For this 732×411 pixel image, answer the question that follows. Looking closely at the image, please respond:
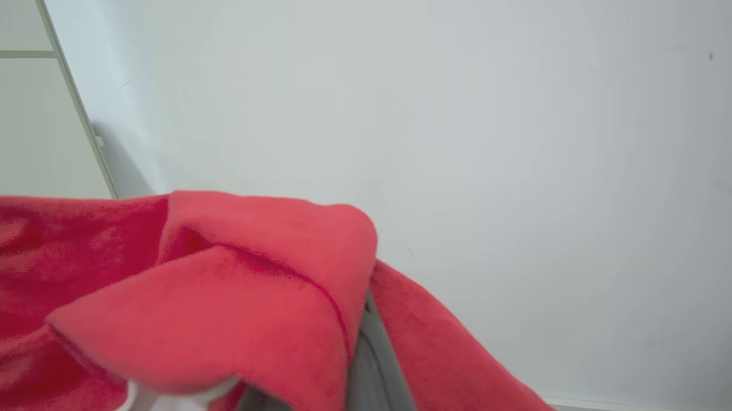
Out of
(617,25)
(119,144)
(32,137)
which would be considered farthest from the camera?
(119,144)

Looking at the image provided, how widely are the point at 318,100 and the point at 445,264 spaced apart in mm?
377

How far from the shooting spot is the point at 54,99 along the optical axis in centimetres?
55.9

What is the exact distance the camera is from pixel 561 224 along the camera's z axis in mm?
543

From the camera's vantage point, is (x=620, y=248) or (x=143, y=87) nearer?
(x=620, y=248)

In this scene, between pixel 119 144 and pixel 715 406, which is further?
pixel 119 144

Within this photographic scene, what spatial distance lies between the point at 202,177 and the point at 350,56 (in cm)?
48.4

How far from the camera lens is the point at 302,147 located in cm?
69.1

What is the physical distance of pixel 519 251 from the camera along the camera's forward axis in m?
0.581

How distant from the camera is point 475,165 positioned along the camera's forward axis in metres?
0.567

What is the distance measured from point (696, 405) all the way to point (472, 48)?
0.650 meters

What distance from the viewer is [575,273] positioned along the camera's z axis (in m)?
0.556

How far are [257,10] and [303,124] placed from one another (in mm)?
214

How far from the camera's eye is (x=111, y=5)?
74.7 cm

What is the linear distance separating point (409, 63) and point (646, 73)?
0.300 metres

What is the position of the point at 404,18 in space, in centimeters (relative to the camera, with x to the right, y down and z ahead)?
(5.5, -27.6, 54.4)

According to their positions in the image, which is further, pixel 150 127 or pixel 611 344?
pixel 150 127

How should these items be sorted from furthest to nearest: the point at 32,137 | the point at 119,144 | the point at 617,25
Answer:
the point at 119,144, the point at 32,137, the point at 617,25

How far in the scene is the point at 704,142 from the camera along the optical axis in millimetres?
446

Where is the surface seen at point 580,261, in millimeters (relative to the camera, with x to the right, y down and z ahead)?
(324, 86, 548)

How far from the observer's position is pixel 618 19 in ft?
1.462

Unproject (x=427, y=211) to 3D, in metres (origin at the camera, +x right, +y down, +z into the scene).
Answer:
(0.106, 0.012, 0.624)

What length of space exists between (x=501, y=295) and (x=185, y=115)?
77.5cm
